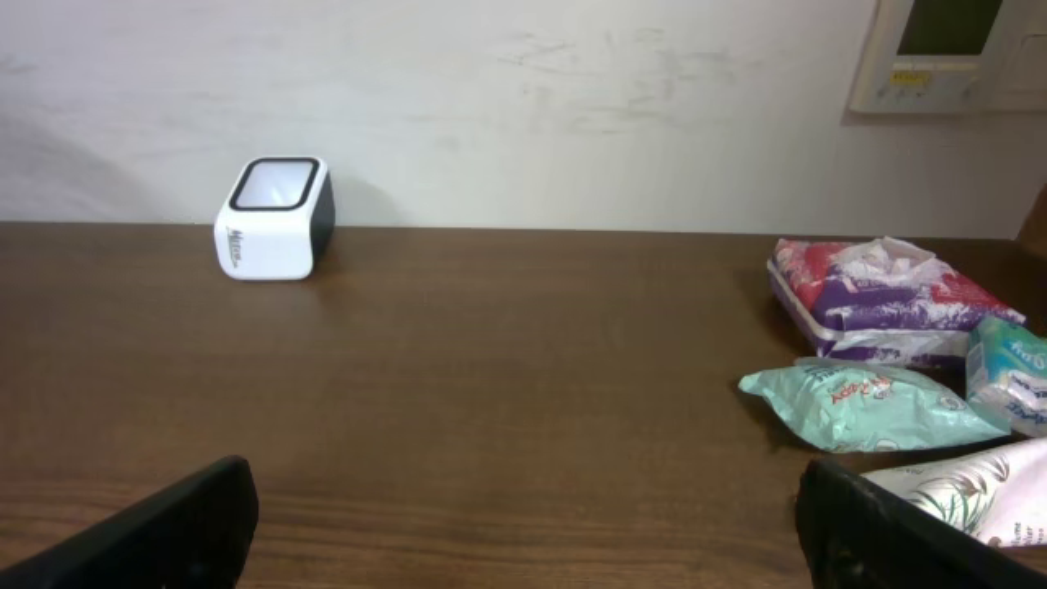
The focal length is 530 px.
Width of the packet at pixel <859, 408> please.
About 51 millimetres

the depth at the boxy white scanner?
About 495 millimetres

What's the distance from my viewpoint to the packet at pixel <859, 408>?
About 311 millimetres

